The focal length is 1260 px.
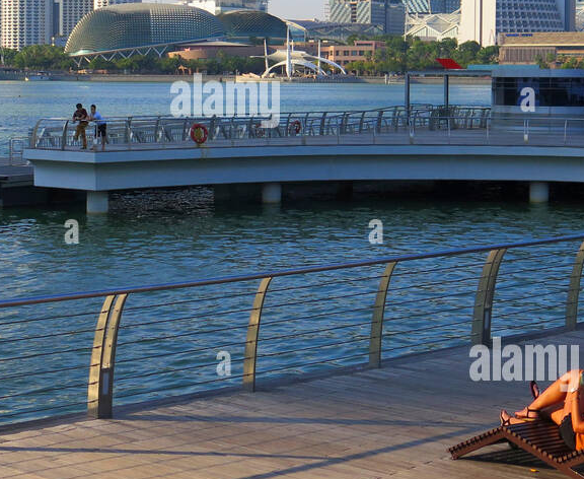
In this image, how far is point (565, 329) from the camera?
41.2 feet

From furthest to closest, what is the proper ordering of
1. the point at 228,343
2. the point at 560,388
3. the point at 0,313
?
the point at 0,313 → the point at 228,343 → the point at 560,388

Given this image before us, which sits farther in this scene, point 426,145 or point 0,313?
point 426,145

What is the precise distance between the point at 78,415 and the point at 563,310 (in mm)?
13455

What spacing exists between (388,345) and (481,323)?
6.58 meters

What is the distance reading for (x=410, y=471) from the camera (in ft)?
26.1

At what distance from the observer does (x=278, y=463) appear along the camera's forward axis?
8.13 metres

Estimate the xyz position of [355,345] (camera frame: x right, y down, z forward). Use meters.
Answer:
(0.90, 1.50, 18.26)

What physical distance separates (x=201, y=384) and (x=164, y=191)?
82.6ft

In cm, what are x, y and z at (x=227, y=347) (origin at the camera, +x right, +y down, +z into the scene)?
(-90, 150, 1777)

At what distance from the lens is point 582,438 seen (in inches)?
302

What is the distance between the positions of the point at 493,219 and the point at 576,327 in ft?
77.9

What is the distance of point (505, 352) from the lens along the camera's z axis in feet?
37.1

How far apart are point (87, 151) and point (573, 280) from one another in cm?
2355

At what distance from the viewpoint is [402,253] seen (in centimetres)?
3000

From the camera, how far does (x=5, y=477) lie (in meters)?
7.62

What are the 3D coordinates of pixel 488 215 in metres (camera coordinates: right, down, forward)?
(5.70, -0.71, 37.21)

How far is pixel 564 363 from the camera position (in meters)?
11.2

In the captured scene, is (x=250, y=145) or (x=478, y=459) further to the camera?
(x=250, y=145)

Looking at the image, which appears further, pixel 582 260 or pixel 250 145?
pixel 250 145

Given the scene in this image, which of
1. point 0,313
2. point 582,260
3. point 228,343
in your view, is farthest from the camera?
point 0,313

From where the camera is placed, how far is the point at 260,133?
39055mm

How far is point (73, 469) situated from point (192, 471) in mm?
729
